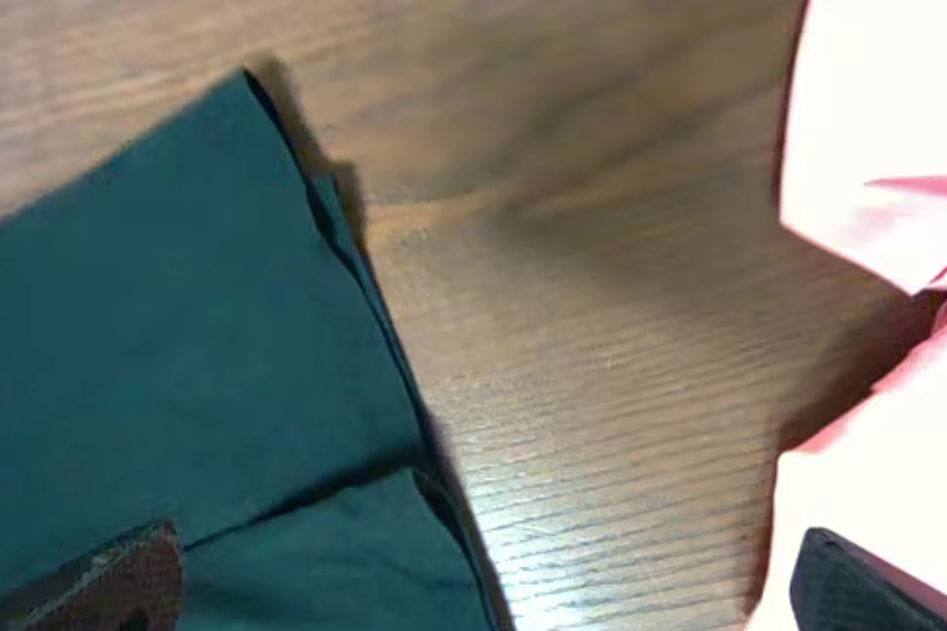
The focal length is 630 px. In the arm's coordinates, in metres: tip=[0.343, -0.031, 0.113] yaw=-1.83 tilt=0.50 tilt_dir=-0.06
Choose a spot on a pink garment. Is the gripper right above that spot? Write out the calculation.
Pink garment: at (946, 184)
Going straight down, the gripper lands at: (526, 468)
Error right in the picture ~ 0.134 m
Error up in the picture ~ 0.092 m
Picture right, in the arm's axes = (cos(yaw), sin(yaw)) = (cos(-1.83), sin(-1.83)) = (-0.256, -0.967)
Picture up, in the arm's axes = (-sin(yaw), cos(yaw)) = (0.967, -0.256)
Move = error right * picture right + error up * picture up = 0.134 * (-0.256, -0.967) + 0.092 * (0.967, -0.256) = (0.055, -0.153) m
New position = tip + move = (0.343, -0.031) + (0.055, -0.153) = (0.398, -0.184) m
Distance to move = sqrt(0.055**2 + (-0.153)**2) = 0.163 m
Lined up (within 0.02 m)? 0.163 >= 0.02, so no
